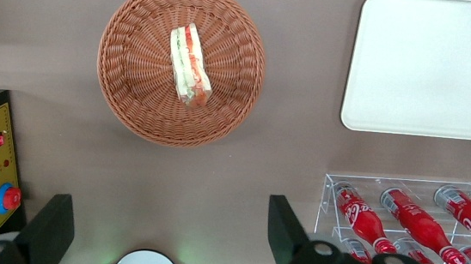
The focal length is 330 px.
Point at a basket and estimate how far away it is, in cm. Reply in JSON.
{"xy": [128, 90], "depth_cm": 63.1}
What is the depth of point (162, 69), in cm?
63.4
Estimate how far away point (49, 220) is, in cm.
12.5
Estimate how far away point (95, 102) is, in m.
0.661
